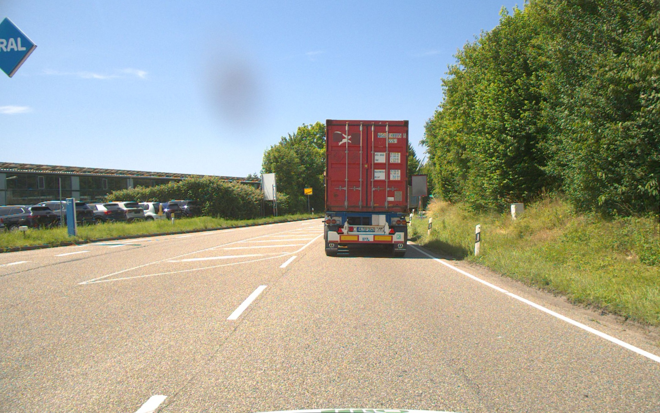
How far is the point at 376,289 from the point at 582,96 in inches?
346

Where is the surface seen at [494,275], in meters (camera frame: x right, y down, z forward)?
(3.69, 1.59, 12.87)

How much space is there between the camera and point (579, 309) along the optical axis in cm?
869

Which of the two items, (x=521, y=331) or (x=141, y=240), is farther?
(x=141, y=240)

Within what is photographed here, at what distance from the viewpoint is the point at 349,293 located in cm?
969

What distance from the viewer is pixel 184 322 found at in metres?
7.34

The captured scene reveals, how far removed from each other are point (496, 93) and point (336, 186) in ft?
32.8

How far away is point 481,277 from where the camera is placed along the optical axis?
12.0 m

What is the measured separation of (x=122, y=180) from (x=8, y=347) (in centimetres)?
5345

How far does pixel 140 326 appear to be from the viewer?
7.05 meters

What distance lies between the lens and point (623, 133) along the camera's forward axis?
13400 millimetres

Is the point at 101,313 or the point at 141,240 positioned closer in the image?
the point at 101,313

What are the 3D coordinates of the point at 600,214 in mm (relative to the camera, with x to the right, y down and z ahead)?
(7716, 306, 16144)

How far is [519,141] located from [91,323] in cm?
1809

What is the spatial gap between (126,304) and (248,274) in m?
3.89

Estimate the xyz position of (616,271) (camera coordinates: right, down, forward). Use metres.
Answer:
(6.04, 1.39, 11.93)

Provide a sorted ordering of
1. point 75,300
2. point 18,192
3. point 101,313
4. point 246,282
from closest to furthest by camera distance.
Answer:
1. point 101,313
2. point 75,300
3. point 246,282
4. point 18,192

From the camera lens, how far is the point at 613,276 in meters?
10.8

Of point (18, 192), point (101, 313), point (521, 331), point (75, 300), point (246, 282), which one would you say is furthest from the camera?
point (18, 192)

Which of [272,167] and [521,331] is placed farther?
[272,167]

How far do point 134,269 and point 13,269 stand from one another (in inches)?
130

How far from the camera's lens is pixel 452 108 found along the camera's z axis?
27.6 metres

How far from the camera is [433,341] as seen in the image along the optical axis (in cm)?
630
